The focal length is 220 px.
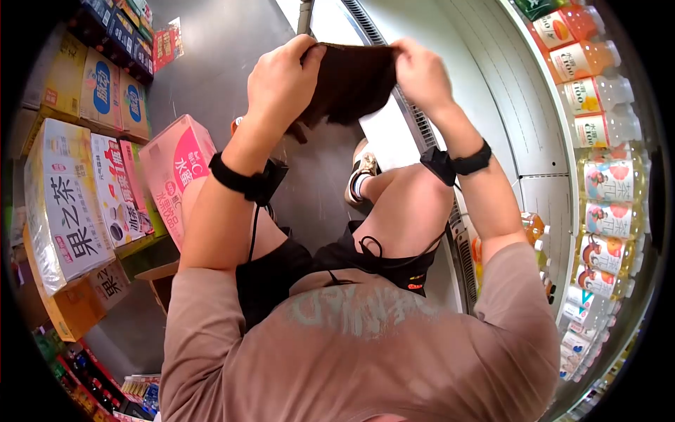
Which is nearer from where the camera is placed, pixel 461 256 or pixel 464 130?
pixel 464 130

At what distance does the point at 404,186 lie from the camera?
1.394 ft

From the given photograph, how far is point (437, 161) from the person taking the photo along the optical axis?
298mm

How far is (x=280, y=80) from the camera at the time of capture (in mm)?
197

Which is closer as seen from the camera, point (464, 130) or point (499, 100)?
point (464, 130)

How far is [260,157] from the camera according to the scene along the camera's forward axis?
228 mm

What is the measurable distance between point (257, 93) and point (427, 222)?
0.360 m

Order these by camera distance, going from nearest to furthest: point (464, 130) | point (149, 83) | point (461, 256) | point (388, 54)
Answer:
point (464, 130)
point (388, 54)
point (461, 256)
point (149, 83)

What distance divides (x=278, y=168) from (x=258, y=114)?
103 mm

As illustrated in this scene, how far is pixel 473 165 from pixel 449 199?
0.156 meters

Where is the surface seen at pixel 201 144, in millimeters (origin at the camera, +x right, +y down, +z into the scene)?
(-432, -181, 586)

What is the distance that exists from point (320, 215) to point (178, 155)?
1.945 feet

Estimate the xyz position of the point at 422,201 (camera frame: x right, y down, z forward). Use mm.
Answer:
(165, 1, 385)

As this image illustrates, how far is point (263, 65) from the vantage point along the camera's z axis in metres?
0.200

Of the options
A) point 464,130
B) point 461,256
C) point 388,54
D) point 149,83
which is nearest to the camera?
point 464,130

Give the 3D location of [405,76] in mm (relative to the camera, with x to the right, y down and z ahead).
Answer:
(93, -166, 243)

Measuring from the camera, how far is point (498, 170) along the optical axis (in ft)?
0.791

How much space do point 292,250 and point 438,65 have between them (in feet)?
1.512

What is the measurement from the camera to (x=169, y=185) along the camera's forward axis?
547mm

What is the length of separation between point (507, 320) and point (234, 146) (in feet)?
1.262

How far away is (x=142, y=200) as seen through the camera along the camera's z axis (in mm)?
518

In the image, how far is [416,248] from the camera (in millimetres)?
412
